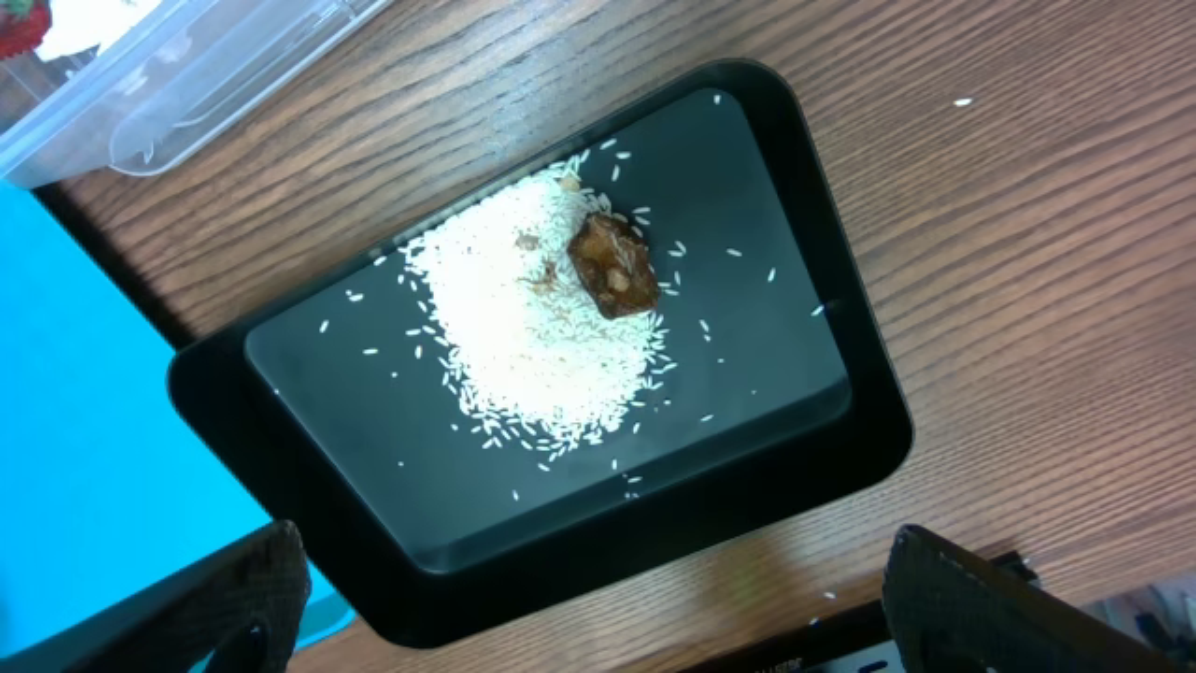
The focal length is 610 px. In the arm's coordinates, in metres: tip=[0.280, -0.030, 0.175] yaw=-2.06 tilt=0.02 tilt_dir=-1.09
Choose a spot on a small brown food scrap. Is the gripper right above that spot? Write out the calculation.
Small brown food scrap: at (608, 251)
Where the gripper would land: (591, 260)
Offset right in the image ≈ 0.007 m
Offset up in the image ≈ 0.004 m
Image right, in the arm's axes = (cos(yaw), sin(yaw)) = (cos(-2.06), sin(-2.06)) = (-0.470, -0.883)
Image up, in the arm's axes = (-sin(yaw), cos(yaw)) = (0.883, -0.470)
Move = offset right × image right + offset up × image up = 0.007 × (-0.470, -0.883) + 0.004 × (0.883, -0.470) = (0.000, -0.008) m
Target = tip + move = (0.280, -0.030) + (0.000, -0.008) = (0.280, -0.038) m
Distance to move = √(0.000² + (-0.008)²) = 0.008 m
Lined up (within 0.02 m)? 0.008 < 0.02, so yes
